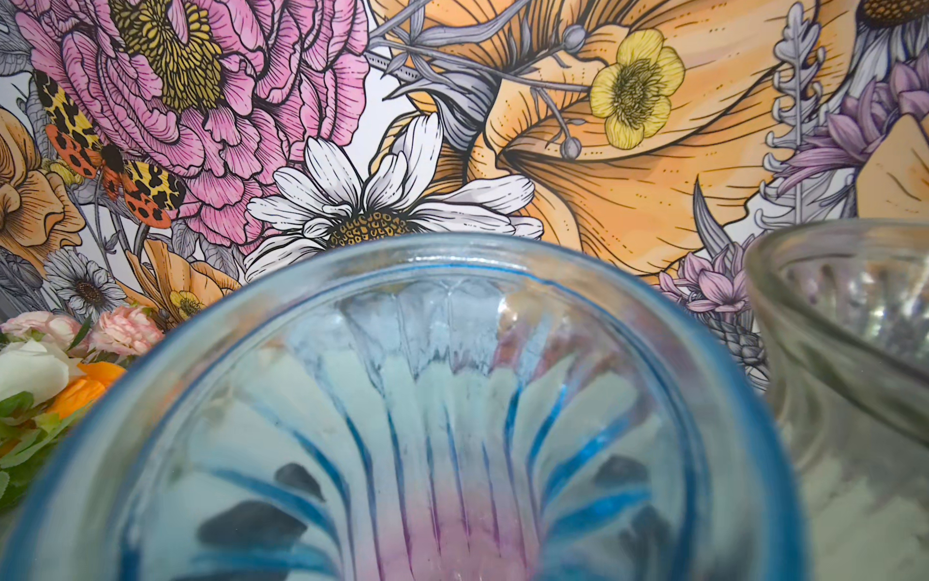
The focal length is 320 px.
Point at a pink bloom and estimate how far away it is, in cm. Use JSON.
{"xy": [124, 333], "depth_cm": 36.3}
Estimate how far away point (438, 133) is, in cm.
26.8
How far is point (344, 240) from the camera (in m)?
0.336
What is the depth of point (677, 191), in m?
0.255
